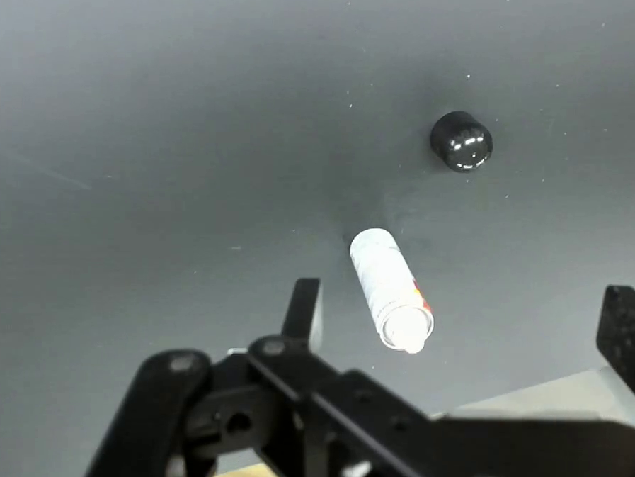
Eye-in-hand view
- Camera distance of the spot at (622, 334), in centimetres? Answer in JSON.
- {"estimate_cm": 14.0}
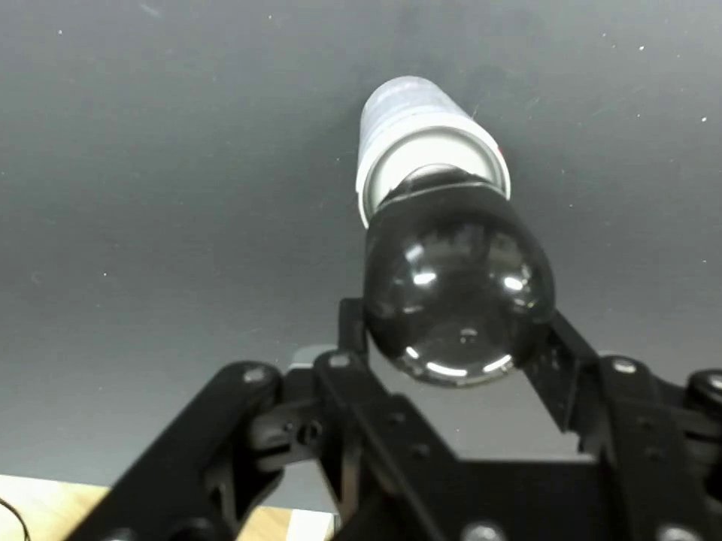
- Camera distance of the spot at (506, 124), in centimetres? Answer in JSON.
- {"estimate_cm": 31.7}
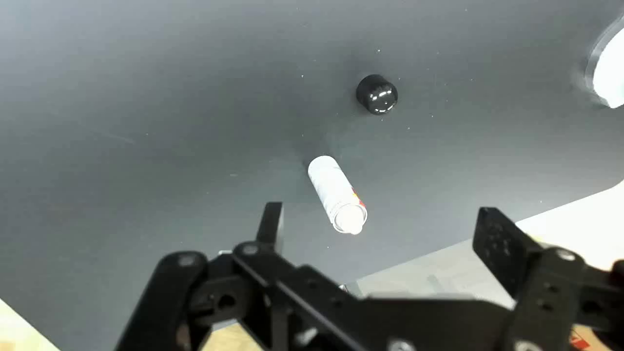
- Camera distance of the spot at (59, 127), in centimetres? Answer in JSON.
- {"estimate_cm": 47.8}
